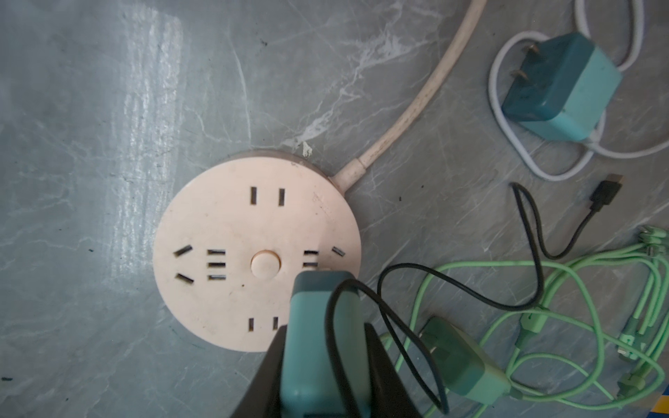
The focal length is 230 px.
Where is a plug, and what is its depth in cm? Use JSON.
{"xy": [317, 308], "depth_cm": 8.1}
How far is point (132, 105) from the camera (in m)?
0.114
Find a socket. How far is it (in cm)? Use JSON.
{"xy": [261, 324], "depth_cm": 12.5}
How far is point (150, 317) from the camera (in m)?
0.143
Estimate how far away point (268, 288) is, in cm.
12.0
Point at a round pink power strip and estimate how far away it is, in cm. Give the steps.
Pixel: (235, 232)
Opposite edges: (171, 312), (330, 182)
Size in the image = √((330 - 171)² + (312 - 182)²) = 205 px
Actual size ≈ 9.7 cm
Distance = focal length × actual size / size in the image = 230 × 9.7 / 205 = 10.9 cm
